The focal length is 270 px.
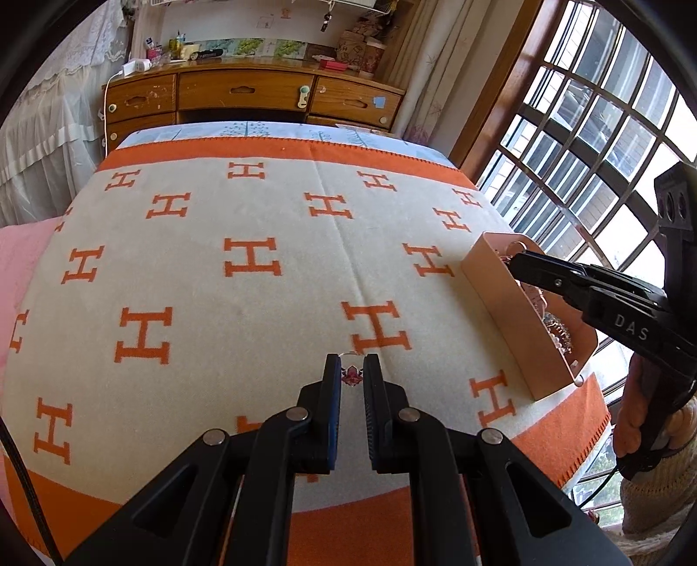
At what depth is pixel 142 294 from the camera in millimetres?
162

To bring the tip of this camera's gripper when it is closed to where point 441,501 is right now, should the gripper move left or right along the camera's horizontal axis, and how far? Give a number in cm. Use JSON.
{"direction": "right", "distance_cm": 2.1}

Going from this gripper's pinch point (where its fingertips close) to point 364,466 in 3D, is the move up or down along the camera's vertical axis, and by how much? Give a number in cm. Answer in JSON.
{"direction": "down", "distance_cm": 6.9}

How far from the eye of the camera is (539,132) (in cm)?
54.9

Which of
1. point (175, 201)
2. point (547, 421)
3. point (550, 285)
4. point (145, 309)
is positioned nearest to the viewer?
point (550, 285)

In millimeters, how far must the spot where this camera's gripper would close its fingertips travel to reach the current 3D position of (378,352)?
63

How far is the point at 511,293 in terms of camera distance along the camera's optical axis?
0.719 ft

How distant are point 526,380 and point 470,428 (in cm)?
9.1

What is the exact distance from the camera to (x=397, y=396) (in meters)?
0.091

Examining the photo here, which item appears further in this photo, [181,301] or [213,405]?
[181,301]

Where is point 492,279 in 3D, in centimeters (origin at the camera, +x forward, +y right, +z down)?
(23.9, 14.5, -1.6)

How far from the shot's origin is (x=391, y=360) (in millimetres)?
188

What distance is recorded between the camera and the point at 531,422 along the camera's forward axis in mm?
181

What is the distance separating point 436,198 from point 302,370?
0.316 meters

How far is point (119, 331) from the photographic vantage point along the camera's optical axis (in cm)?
13.9

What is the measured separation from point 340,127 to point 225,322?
31.23 inches

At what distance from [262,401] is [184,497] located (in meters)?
0.101

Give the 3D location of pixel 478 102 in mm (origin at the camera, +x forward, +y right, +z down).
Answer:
(646, 446, -652)

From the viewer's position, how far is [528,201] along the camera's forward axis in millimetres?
646

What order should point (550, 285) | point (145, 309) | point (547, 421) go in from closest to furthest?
1. point (550, 285)
2. point (145, 309)
3. point (547, 421)

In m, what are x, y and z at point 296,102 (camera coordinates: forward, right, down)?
(0.764, -0.182, -0.689)

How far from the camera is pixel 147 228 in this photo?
0.648ft

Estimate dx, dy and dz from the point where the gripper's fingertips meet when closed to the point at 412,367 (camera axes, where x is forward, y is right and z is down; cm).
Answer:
(5.8, 4.8, 1.8)

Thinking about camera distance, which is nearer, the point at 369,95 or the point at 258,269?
the point at 258,269

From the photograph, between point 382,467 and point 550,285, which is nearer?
point 382,467

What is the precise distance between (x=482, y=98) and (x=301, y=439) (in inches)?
39.78

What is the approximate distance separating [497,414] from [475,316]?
0.319 feet
